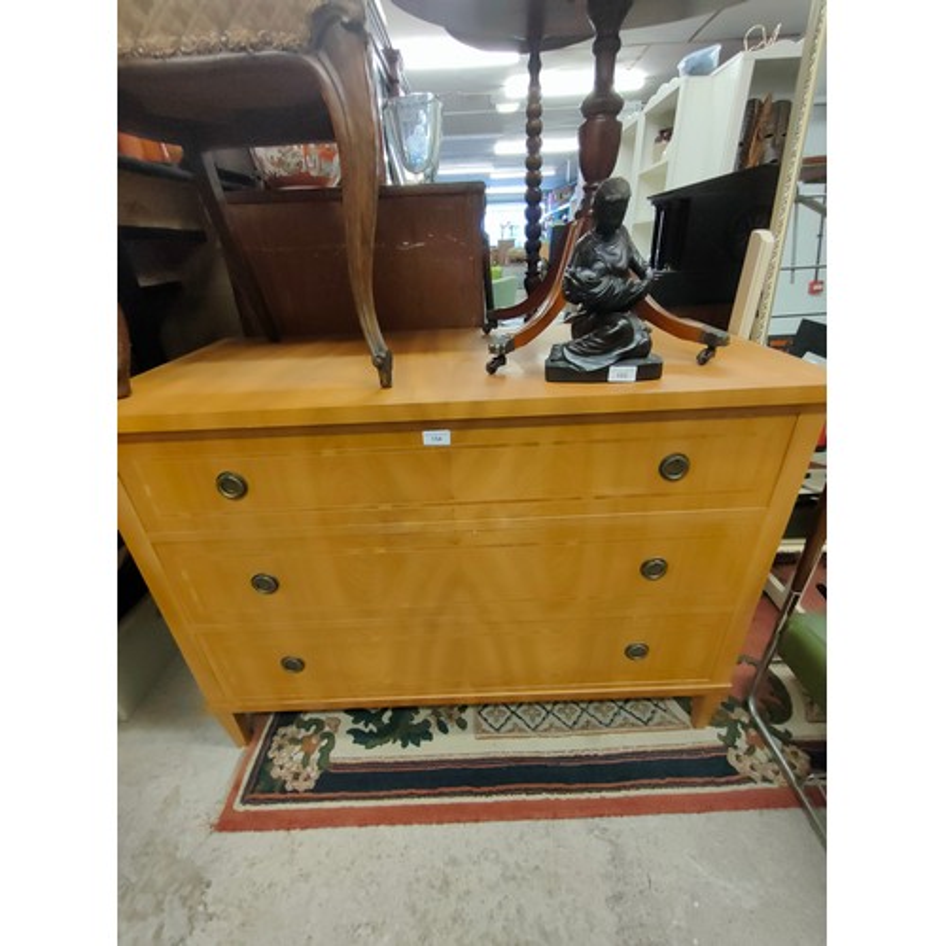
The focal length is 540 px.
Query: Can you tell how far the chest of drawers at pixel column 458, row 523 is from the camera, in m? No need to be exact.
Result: Roughly 0.91 m.
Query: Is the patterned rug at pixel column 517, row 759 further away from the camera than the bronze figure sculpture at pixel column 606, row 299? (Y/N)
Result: Y.
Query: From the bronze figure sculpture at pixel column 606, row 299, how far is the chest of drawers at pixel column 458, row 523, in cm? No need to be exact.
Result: Roughly 42 cm.
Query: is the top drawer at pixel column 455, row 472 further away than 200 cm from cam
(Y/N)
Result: N.
